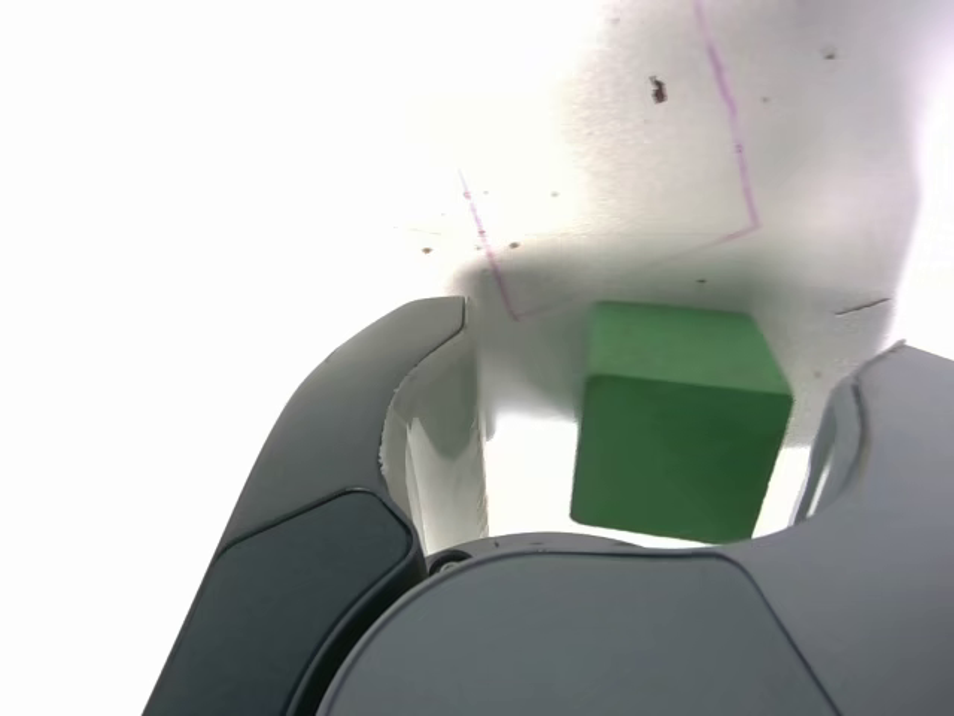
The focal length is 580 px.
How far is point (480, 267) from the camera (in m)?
0.152
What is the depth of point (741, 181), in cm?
13.0
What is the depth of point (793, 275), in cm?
13.8
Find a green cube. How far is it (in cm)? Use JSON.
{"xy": [678, 419], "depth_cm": 11.7}
